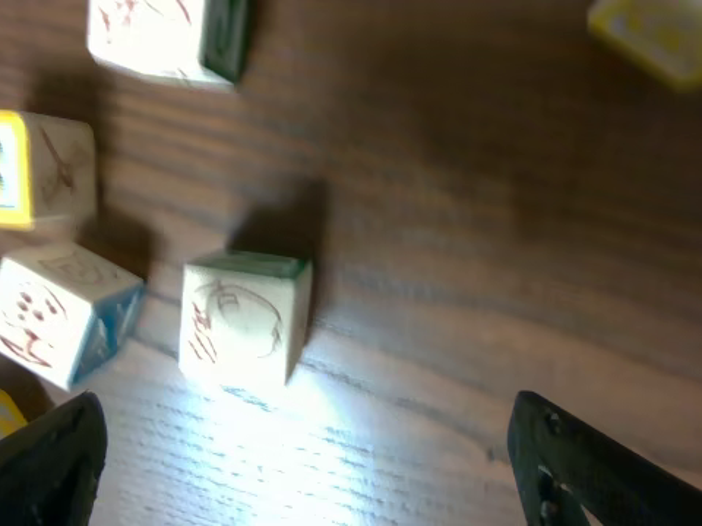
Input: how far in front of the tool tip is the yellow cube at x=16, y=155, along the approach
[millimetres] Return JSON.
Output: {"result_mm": 55}
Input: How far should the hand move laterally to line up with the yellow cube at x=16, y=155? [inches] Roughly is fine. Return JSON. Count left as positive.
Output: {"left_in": 3}
